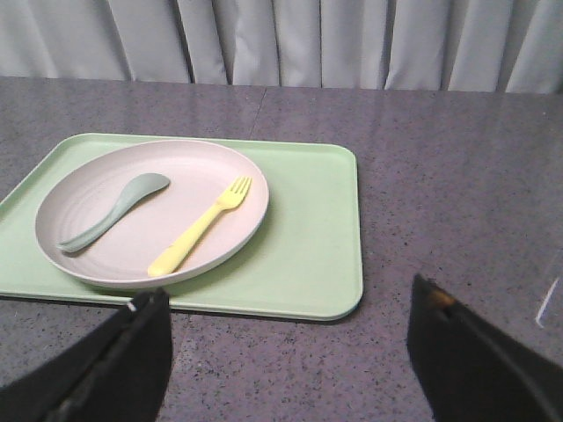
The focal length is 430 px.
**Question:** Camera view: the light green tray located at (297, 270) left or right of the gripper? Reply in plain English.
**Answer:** My answer: right.

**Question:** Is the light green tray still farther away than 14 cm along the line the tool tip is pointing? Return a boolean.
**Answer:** true

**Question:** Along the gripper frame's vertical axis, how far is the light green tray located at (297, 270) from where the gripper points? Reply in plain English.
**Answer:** Shift 12.6 cm down.

